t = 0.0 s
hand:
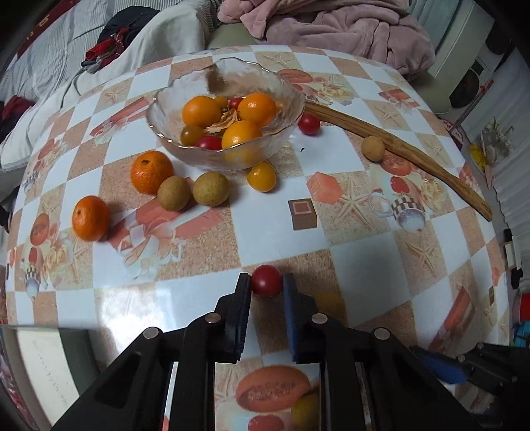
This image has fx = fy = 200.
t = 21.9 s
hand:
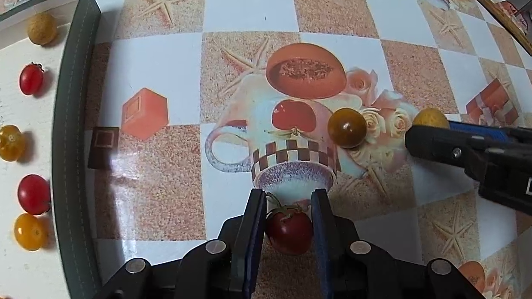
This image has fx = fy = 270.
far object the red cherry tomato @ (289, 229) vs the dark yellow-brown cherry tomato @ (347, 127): The dark yellow-brown cherry tomato
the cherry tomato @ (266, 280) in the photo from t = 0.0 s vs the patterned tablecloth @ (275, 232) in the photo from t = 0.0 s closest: The cherry tomato
